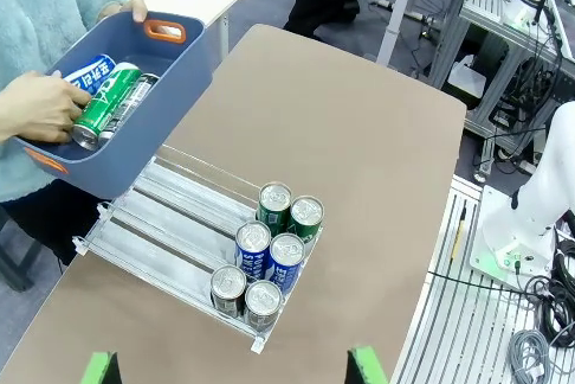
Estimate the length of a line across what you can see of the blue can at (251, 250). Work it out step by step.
Actual size ≈ 4.4 cm
Edge pixels: (237, 250), (267, 250)
Size in pixels = 267 - 237 = 30 px
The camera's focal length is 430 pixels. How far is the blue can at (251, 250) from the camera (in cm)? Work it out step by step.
Depth = focal length * actual size / size in pixels = 430 * 4.4 / 30 = 63.1 cm
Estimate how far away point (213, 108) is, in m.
0.910
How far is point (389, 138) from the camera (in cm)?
88.2
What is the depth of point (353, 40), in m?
2.370
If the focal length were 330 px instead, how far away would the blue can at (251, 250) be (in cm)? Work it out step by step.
Depth = focal length * actual size / size in pixels = 330 * 4.4 / 30 = 48.4 cm
